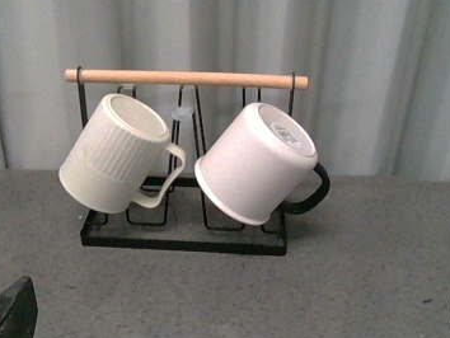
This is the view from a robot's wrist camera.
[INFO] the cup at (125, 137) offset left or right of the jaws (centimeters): 7 left
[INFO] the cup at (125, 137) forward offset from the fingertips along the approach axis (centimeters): 35
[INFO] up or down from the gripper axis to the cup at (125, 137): down
